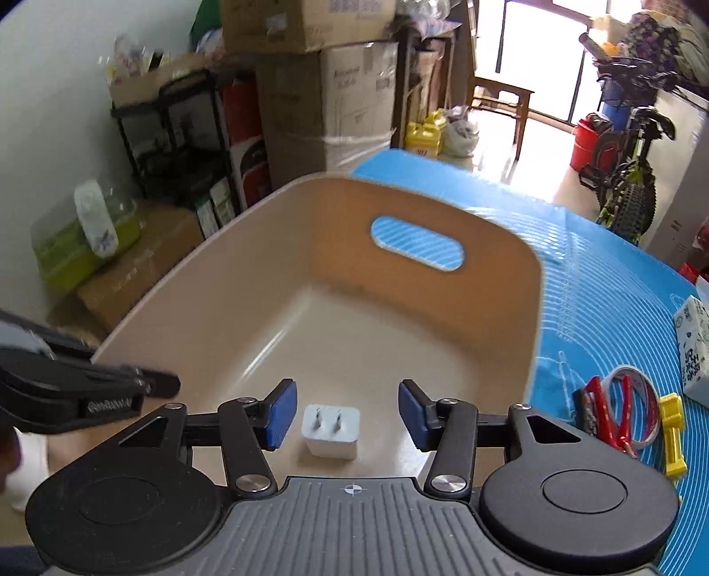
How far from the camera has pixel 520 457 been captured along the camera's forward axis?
0.06 metres

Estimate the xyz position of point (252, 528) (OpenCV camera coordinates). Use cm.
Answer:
(-1.7, 3.6, 4.5)

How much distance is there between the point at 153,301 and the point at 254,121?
36.18 inches

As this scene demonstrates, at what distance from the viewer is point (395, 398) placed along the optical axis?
255 millimetres

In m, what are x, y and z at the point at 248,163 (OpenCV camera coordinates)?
(-0.334, -0.477, 0.951)

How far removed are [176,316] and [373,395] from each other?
0.16 meters

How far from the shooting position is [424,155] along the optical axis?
1.28 meters

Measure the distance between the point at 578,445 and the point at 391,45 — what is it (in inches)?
44.50

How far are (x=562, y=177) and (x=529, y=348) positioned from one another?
192.9 centimetres

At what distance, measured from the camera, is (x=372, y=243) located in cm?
28.0

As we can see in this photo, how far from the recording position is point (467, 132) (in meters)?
1.42

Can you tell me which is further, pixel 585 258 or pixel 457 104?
pixel 457 104

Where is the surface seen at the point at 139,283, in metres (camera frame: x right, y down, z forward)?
(-0.543, -0.074, 0.715)

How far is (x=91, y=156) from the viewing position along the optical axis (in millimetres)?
711

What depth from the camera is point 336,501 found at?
0.05m

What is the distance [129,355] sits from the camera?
0.16 m

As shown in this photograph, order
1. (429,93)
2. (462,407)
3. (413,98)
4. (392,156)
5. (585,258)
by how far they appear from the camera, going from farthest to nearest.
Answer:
(429,93)
(413,98)
(392,156)
(585,258)
(462,407)

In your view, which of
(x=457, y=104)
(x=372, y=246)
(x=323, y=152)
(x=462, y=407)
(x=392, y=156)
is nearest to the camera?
(x=462, y=407)

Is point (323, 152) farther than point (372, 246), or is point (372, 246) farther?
point (323, 152)

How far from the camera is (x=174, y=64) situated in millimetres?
559

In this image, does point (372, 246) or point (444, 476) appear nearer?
point (444, 476)

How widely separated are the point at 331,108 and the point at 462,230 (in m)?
0.70

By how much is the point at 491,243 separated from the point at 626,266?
1.091ft
